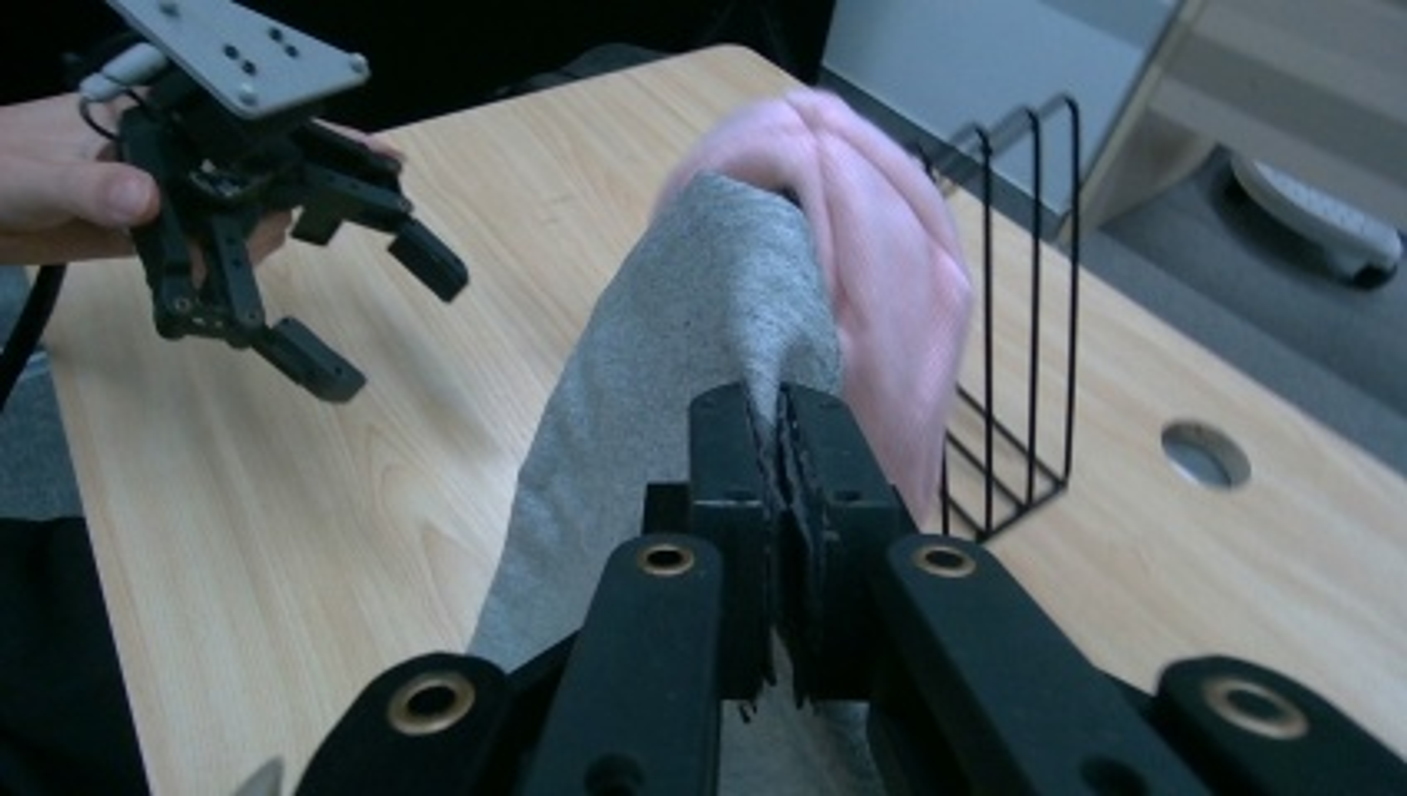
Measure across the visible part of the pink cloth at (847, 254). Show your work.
True span ≈ 12.2 cm
Opposite edges: (735, 116), (954, 387)
Span in the image = √((954 − 735)² + (387 − 116)²) = 348 px
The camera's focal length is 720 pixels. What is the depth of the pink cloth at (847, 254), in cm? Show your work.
Depth = focal length × true span / span in the image = 720 × 12.2 / 348 = 25.2 cm
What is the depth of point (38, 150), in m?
0.268
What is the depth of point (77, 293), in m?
0.432
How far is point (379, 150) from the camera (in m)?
0.341
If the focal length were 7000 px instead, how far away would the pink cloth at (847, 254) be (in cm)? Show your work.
Depth = focal length × true span / span in the image = 7000 × 12.2 / 348 = 245.4 cm
